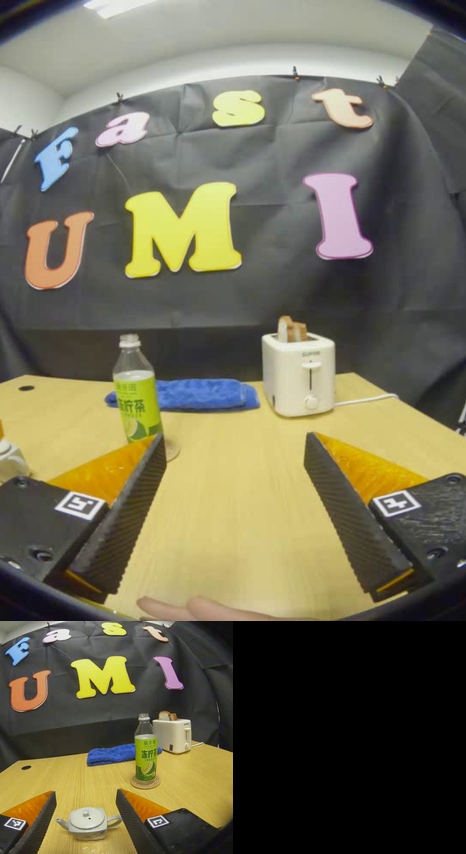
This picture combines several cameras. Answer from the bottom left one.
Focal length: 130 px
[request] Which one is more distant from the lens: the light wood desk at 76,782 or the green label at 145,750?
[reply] The light wood desk, I'd say.
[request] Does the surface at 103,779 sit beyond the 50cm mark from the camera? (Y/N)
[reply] N
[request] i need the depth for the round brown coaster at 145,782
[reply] Close to 29.7cm.
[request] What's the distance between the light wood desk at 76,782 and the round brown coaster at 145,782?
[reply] It comes to 20.5cm.
